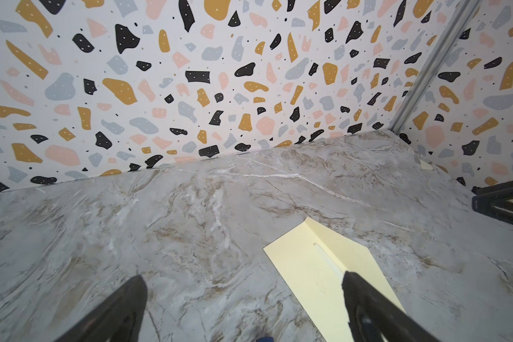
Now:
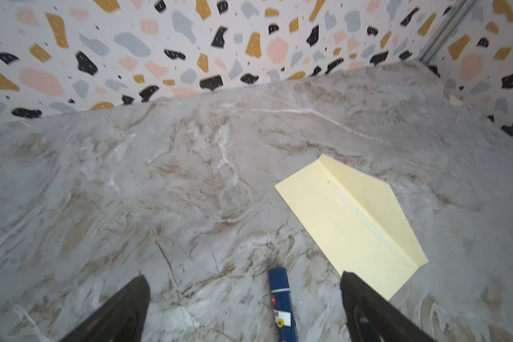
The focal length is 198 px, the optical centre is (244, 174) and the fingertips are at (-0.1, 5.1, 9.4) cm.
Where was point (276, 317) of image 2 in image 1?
out of view
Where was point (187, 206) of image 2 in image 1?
[179, 270]
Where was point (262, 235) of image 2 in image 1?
[252, 300]
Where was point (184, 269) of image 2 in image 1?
[172, 339]
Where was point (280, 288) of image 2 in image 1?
out of view
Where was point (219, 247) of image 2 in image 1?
[208, 314]
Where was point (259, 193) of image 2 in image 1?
[249, 256]
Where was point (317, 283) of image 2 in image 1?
out of view
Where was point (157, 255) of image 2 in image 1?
[146, 323]
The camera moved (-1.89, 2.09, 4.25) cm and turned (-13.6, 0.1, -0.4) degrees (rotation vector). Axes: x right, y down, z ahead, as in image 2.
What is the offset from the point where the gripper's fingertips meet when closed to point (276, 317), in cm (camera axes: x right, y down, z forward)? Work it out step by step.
In image 1: out of view, so can't triangulate
Estimated depth ≈ 24.5 cm
Right of the camera ≈ 3.9 cm
Down from the camera ≈ 16.6 cm
From the fingertips = (right, down, depth) - fingertips = (3.9, 16.6, 24.5) - (-0.1, 5.1, 9.4) = (4.0, 11.5, 15.1) cm
Between the fingers? no
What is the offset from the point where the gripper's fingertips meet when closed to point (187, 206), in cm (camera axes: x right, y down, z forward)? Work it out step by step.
In image 1: (179, 270)
Lens distortion: small, but non-square pixels can throw off triangulation
Estimated depth ≈ 33.3 cm
Right of the camera ≈ -9.7 cm
Down from the camera ≈ 5.1 cm
From the fingertips = (right, down, depth) - fingertips = (-9.7, 5.1, 33.3) - (-0.1, 5.1, 9.4) = (-9.6, 0.0, 23.9) cm
Between the fingers? no
